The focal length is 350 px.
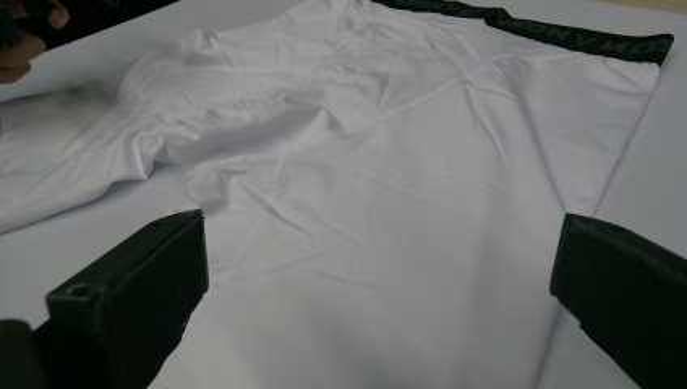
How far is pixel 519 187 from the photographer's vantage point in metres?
0.190

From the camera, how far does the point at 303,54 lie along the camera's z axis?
0.333m

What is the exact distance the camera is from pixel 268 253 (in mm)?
187

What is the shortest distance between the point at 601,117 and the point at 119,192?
1.049ft

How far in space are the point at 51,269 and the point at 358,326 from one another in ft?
0.609

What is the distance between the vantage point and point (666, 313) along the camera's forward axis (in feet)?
0.203

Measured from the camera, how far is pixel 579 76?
0.245 meters

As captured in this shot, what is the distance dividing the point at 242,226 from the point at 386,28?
9.80 inches

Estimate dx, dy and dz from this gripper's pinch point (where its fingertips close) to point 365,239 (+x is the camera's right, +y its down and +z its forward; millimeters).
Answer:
(3, 14, 72)

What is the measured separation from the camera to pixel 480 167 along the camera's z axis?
20.4 cm

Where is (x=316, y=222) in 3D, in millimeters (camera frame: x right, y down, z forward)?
(-14, 15, 196)

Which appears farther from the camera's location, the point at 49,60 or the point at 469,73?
the point at 49,60

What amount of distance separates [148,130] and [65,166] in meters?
0.064

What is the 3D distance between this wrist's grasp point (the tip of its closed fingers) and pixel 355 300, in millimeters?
64

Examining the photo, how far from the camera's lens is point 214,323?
16.6cm

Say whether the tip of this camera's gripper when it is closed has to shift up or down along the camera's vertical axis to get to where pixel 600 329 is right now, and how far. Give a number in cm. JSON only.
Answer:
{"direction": "down", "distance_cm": 2.1}

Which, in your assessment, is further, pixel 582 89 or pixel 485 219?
pixel 582 89

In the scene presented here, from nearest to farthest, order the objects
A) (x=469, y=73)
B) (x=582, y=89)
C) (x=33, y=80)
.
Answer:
(x=582, y=89) → (x=469, y=73) → (x=33, y=80)

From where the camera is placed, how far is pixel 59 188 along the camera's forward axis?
0.247 metres

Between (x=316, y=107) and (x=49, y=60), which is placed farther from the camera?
(x=49, y=60)

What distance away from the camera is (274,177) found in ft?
0.734

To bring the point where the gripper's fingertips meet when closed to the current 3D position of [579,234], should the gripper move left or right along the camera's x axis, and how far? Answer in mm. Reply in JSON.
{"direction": "right", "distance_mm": 44}

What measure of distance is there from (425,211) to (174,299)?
145mm

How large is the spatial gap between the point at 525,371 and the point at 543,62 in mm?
228

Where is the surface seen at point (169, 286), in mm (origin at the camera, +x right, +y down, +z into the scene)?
(-32, 17, 65)

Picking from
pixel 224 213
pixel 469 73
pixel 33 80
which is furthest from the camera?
pixel 33 80

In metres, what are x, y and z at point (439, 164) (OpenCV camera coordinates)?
(0.059, -0.019, 0.211)
